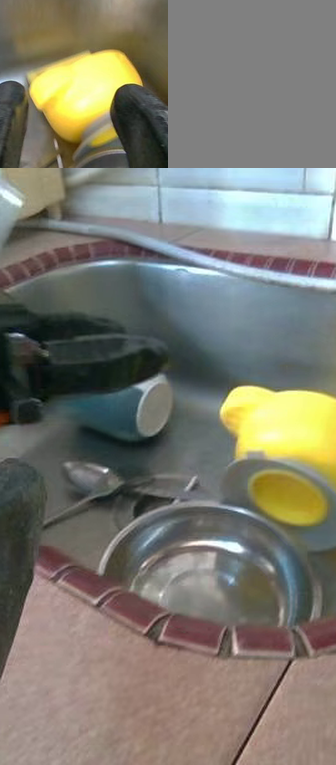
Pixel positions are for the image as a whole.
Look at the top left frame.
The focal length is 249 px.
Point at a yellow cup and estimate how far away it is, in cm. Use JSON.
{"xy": [81, 86], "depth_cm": 21.5}
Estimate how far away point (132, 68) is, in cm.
25.1
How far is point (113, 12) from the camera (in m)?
0.30
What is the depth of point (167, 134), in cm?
6.5
